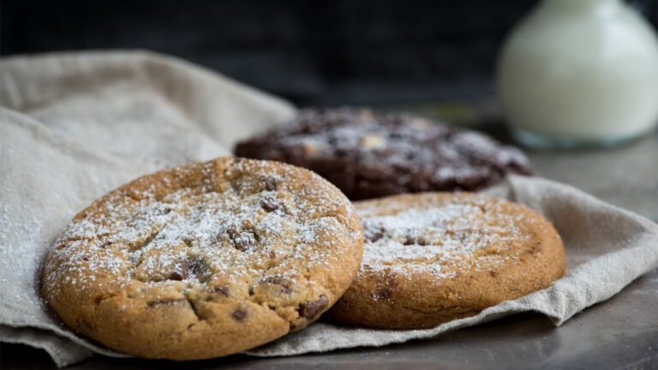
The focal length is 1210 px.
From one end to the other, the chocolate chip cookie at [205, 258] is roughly 7.6 cm.
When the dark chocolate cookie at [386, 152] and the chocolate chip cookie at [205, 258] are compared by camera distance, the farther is the dark chocolate cookie.
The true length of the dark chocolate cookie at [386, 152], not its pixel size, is 9.7 cm.
